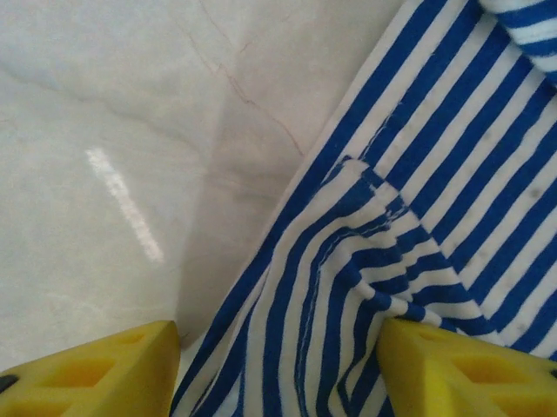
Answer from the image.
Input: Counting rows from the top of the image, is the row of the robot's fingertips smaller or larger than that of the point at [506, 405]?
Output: The row number is smaller for the robot's fingertips.
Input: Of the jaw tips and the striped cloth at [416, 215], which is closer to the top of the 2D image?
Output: The striped cloth at [416, 215] is nearer the top of the 2D image than the jaw tips.
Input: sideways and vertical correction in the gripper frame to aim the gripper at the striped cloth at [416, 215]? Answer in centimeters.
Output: It's 3.6cm to the right and 3.1cm up in the gripper's frame.
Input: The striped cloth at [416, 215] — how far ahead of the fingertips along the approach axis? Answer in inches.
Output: 0.5in.
